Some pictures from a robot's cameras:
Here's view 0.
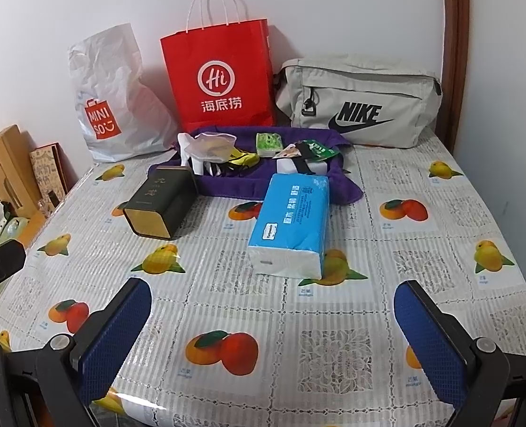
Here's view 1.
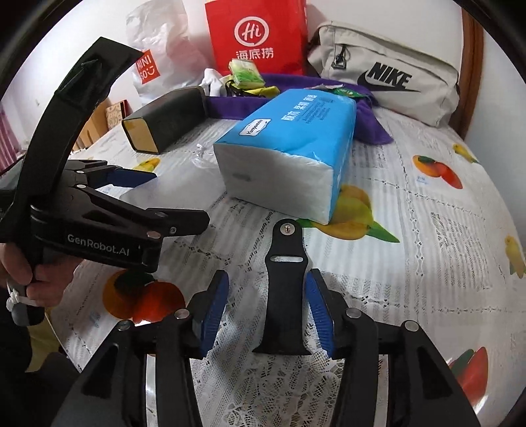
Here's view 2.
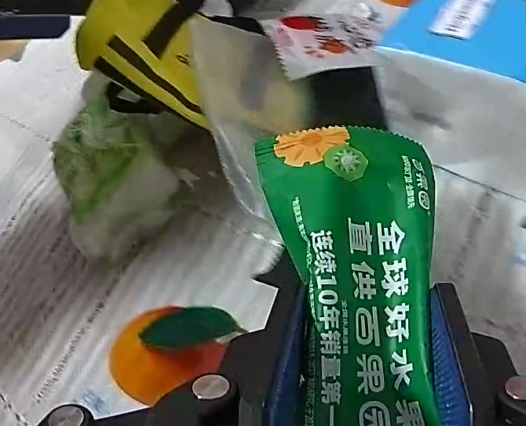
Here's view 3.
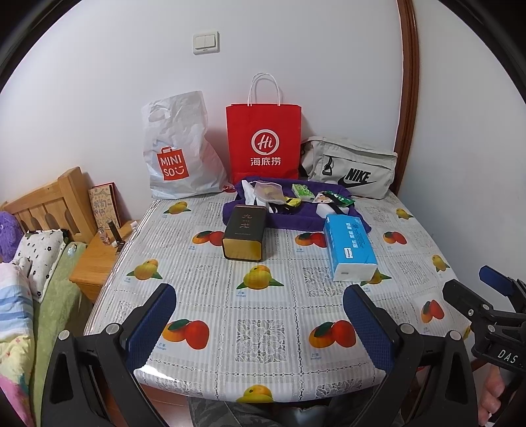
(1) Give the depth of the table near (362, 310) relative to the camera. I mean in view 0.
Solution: 31.7 centimeters
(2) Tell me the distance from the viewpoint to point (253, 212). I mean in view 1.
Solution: 16.1 centimeters
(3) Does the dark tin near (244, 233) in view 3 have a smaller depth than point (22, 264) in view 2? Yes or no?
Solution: no
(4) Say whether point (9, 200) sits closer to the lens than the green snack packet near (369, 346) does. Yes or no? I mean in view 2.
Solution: no
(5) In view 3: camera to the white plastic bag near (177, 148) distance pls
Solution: 48.8 centimeters
